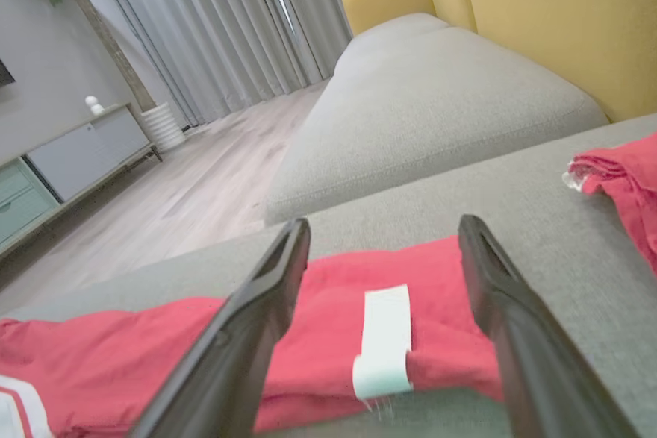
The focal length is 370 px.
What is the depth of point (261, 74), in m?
3.570
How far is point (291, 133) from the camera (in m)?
2.268
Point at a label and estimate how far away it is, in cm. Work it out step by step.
Position in the image: (384, 325)
Edges: (361, 342), (411, 342)
Apparent size = 411 - 361 = 50 px
Real size ≈ 2.5 cm
Distance from the camera = focal length · real size / apparent size = 370 · 2.5 / 50 = 18.5 cm
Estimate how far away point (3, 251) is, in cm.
166.9
